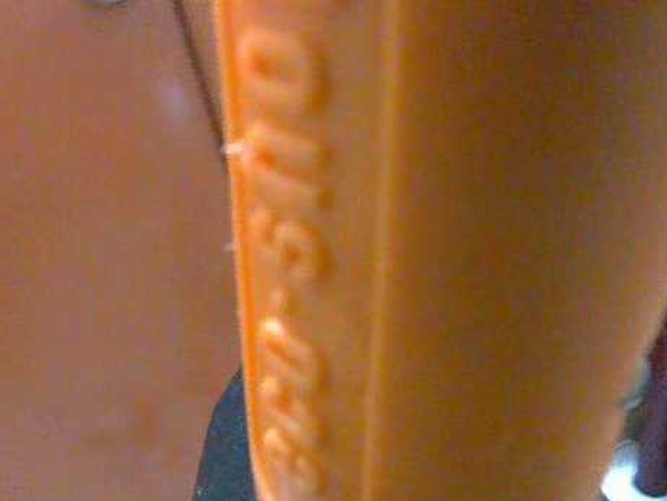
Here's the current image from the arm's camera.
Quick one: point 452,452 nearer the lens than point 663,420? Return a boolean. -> True
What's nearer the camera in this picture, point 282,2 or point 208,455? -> point 282,2
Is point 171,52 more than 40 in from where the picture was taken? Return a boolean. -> False
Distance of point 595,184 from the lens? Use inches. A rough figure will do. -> 2
